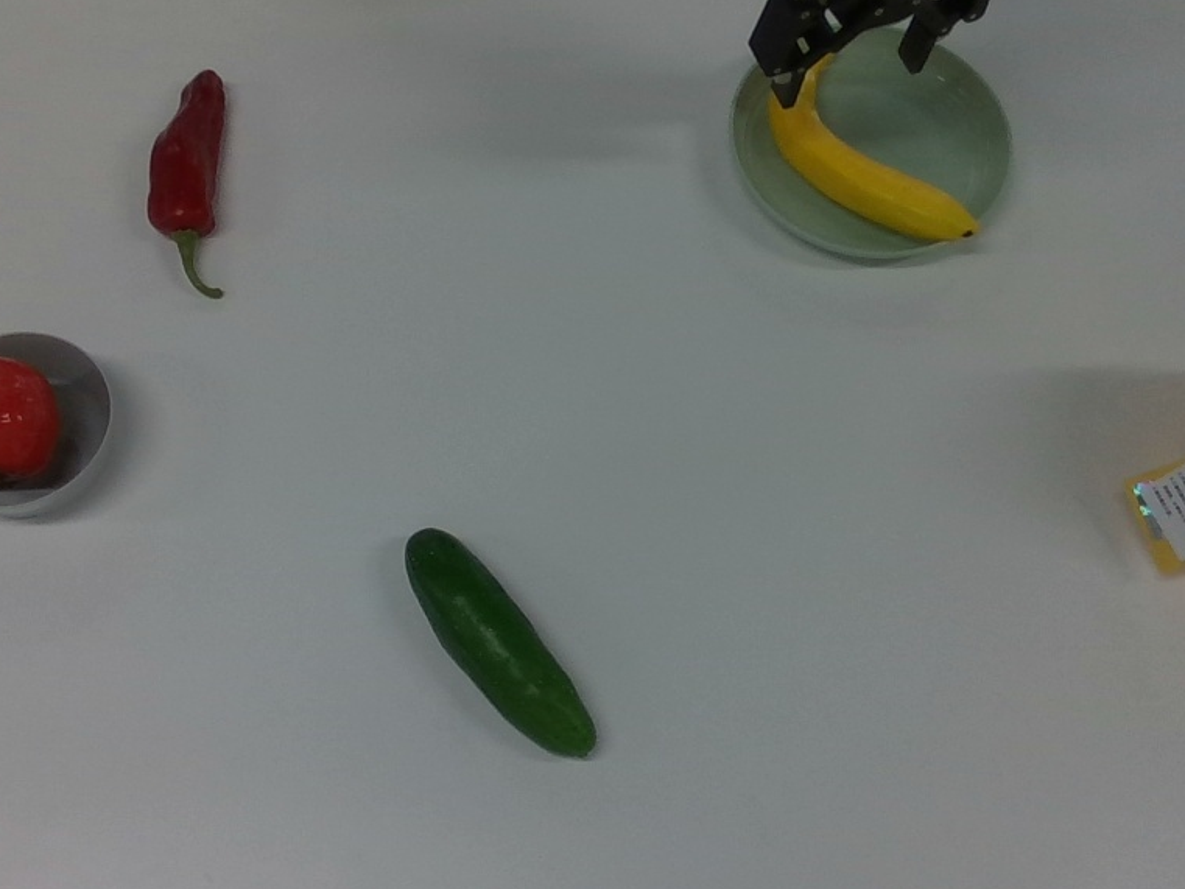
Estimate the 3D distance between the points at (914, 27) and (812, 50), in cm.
9.6
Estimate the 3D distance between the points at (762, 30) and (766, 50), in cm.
1.3
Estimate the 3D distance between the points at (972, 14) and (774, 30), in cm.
14.1
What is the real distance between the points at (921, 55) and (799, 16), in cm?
13.0
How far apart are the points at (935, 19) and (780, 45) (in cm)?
10.5
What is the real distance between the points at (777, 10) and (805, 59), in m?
0.042
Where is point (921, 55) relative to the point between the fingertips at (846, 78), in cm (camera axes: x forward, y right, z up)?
-1.4, 4.5, 1.2
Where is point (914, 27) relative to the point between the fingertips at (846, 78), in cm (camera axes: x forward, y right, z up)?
-1.5, 4.1, 3.0
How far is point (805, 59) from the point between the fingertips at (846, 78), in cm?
6.9
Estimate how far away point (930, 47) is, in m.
0.898
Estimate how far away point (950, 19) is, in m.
0.885
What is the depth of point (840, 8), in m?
0.824
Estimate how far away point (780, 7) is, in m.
0.823
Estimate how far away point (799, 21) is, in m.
0.818
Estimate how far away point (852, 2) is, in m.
0.823
